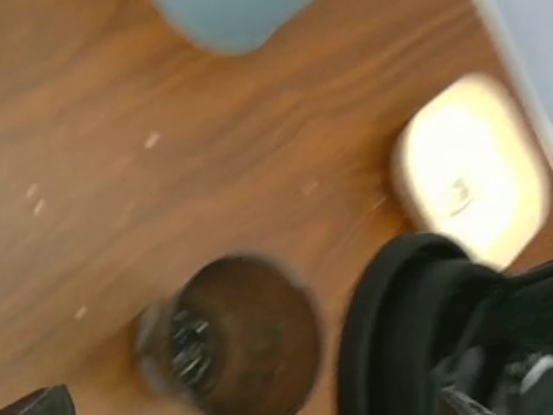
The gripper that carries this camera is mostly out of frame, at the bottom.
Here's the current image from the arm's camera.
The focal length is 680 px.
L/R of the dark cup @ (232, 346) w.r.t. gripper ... left
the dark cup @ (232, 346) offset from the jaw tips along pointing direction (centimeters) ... 17
